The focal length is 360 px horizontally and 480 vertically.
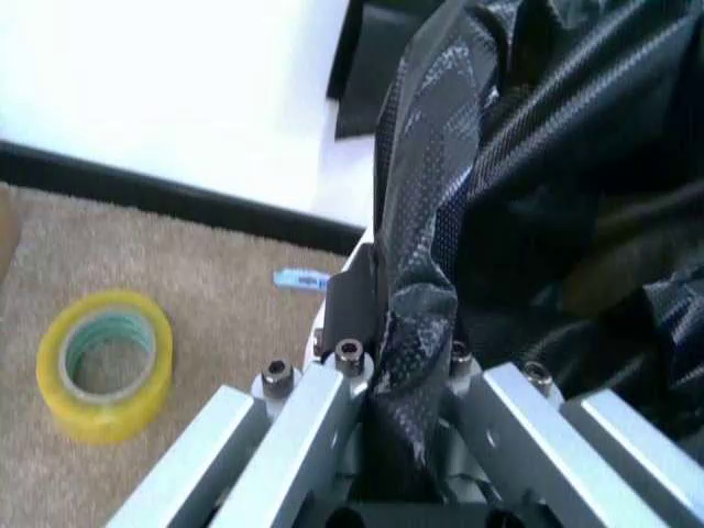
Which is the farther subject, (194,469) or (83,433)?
(83,433)

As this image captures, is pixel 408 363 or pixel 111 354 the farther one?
pixel 111 354

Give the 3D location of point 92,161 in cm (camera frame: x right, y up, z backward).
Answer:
(-33.5, 10.3, -46.2)

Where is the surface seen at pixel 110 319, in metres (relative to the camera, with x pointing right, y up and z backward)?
(-0.270, -0.046, -0.400)

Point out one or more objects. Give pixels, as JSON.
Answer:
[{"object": "bag", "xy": [413, 330]}]

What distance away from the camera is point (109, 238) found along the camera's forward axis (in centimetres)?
47.5

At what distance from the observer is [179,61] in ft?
1.319

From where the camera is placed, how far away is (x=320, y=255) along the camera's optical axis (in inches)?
23.61

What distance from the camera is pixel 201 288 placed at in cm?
49.3

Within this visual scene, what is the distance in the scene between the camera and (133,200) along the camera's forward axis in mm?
499

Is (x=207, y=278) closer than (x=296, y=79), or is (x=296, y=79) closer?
(x=296, y=79)

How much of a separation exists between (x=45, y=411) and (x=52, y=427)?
0.050 ft

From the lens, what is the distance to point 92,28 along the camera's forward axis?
0.370 m

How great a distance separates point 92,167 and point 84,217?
5.3 cm

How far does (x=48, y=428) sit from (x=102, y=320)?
0.298 ft

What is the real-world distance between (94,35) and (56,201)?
19.4 centimetres

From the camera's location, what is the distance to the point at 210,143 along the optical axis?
1.542ft

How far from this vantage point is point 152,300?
0.459 meters
